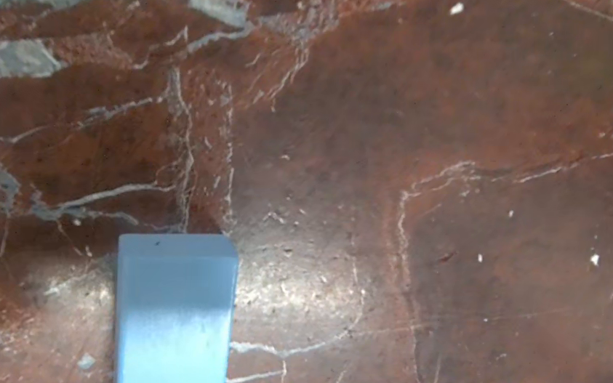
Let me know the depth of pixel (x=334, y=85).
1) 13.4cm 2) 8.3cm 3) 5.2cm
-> 1
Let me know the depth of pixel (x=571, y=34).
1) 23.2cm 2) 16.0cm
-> 2
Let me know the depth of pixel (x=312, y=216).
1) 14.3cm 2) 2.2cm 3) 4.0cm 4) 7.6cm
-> 1
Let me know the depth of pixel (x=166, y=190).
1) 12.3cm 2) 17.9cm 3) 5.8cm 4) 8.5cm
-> 1
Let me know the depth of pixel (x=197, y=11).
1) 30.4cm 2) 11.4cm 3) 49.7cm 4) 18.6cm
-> 2
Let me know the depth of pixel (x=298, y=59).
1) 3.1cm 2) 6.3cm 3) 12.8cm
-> 3
